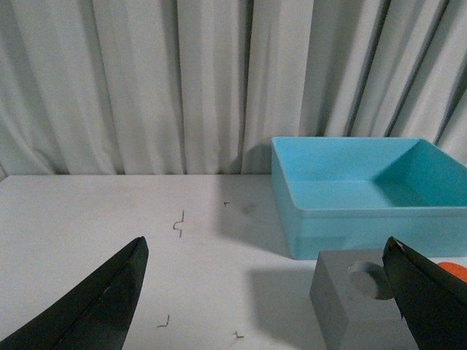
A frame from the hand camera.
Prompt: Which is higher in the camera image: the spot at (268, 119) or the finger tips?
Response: The spot at (268, 119)

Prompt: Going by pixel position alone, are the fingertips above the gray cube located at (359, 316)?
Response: Yes

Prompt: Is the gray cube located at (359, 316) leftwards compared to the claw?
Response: No

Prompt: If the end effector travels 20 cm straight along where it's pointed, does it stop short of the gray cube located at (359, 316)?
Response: No

